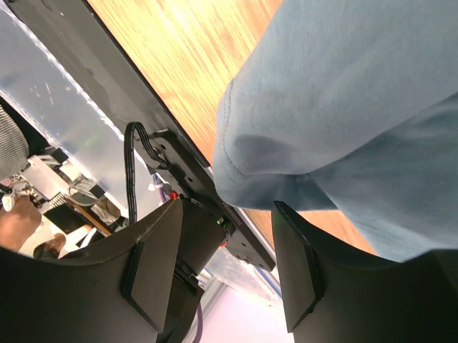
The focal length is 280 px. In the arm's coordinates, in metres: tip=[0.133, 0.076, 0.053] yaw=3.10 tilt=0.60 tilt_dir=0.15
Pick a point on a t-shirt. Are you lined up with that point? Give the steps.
T-shirt: at (308, 136)
Where the gripper would land if lowered straight down: (269, 146)
Gap right in the image ≈ 0.025 m
Gap up in the image ≈ 0.052 m
Image right, in the arm's axes = (cos(yaw), sin(yaw)) = (cos(3.10), sin(3.10)) = (-0.999, 0.042)
Image up, in the arm's axes = (-sin(yaw), cos(yaw)) = (-0.042, -0.999)
Move = gap right · image right + gap up · image up = 0.025 · (-0.999, 0.042) + 0.052 · (-0.042, -0.999) = (-0.027, -0.051) m
Goal = tip + move = (0.133, 0.076) + (-0.027, -0.051) = (0.106, 0.025) m
Length of the move = √((-0.027)² + (-0.051)²) = 0.058 m
Lined up (within 0.02 m)? 0.058 ≥ 0.02, so no
